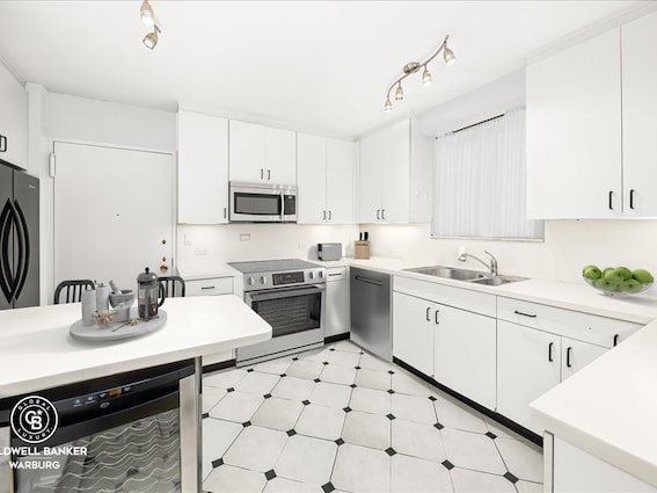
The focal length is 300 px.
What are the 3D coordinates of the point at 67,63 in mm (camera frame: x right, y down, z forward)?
(-1916, -1341, 2086)

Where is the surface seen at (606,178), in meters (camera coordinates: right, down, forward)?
(1.61, -0.40, 1.81)

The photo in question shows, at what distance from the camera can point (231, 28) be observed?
1.76 m

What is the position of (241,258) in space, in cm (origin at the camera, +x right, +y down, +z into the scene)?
(-102, 14, 342)

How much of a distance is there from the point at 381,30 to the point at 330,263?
2.25 metres

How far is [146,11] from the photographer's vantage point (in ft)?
3.96

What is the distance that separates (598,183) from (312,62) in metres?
1.99

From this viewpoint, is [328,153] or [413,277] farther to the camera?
[328,153]

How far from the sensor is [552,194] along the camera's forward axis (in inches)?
80.2

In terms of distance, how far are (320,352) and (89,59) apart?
317 centimetres

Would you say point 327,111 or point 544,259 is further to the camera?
point 327,111

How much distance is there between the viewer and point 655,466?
22.6 inches

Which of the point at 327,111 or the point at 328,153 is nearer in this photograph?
the point at 327,111

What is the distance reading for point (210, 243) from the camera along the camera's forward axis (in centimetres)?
322

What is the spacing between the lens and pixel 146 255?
114 inches

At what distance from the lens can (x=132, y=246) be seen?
2836mm

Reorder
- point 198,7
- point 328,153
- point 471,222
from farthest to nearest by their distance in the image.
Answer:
point 328,153, point 471,222, point 198,7

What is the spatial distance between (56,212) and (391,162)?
10.8ft

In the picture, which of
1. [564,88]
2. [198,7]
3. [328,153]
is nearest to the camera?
[198,7]

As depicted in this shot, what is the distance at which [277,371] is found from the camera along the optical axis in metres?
2.74

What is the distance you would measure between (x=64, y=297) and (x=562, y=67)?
163 inches

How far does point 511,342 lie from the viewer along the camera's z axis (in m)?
1.97

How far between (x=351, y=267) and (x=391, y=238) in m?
0.74
